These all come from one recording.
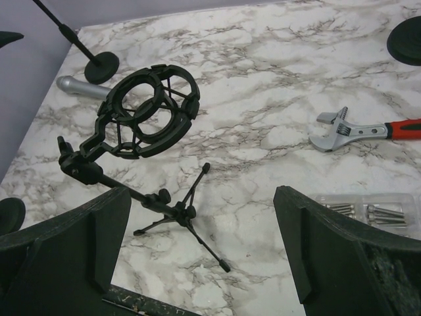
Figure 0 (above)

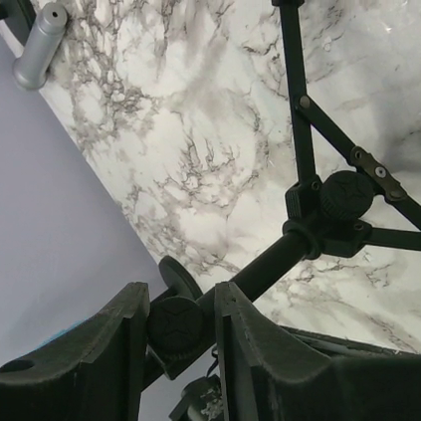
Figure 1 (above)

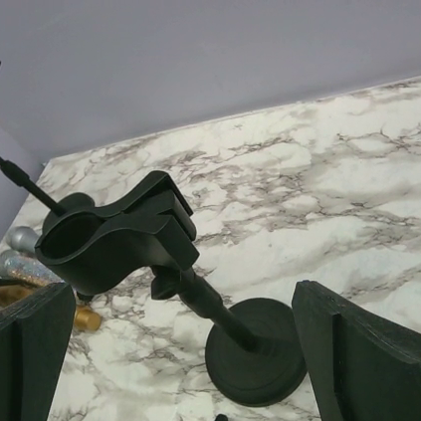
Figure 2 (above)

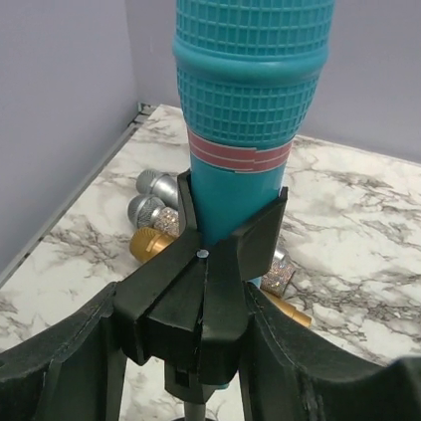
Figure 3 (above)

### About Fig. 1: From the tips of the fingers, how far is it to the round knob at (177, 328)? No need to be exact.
14 mm.

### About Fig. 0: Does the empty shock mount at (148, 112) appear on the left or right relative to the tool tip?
Left, that's it.

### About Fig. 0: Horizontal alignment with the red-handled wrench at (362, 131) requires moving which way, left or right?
Right, judging by the image.

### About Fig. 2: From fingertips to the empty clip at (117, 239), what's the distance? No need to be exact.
93 mm away.

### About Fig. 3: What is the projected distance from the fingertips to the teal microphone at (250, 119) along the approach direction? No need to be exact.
Approximately 13 mm.

